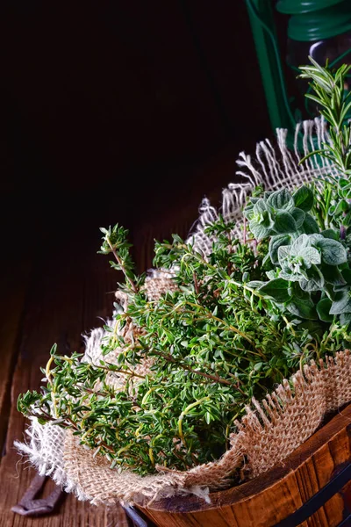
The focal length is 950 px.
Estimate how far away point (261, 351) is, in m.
0.67
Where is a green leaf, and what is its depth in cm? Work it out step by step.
Pixel: (276, 290)
Opposite edges: (261, 286), (289, 293)
Size in pixels = sqrt((289 - 261)^2 + (293 - 286)^2) = 29 px
Physical size: about 1.9 cm
Distance from the camera = focal length * physical size / size in pixels = 950 * 1.9 / 29 = 62.2 cm
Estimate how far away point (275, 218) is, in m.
0.63
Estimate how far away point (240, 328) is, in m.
0.67
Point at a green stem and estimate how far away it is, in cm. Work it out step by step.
Pixel: (185, 413)
Opposite edges: (179, 436), (202, 397)
Size in pixels = sqrt((202 - 179)^2 + (436 - 397)^2) = 45 px
Physical size: about 3.0 cm
Distance from the camera = focal length * physical size / size in pixels = 950 * 3.0 / 45 = 63.3 cm
